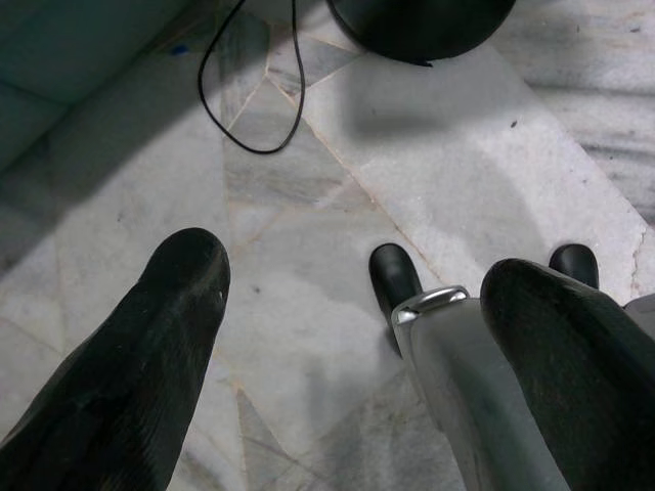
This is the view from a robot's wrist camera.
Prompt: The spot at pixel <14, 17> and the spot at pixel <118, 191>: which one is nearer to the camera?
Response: The spot at pixel <14, 17> is nearer the lens.

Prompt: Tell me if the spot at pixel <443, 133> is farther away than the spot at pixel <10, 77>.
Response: yes

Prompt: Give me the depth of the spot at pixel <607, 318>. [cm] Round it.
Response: That's 7 centimetres.

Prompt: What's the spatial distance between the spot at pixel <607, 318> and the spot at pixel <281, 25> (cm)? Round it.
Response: I'd say 65 centimetres.

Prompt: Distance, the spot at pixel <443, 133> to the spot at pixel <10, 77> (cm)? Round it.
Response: approx 54 centimetres

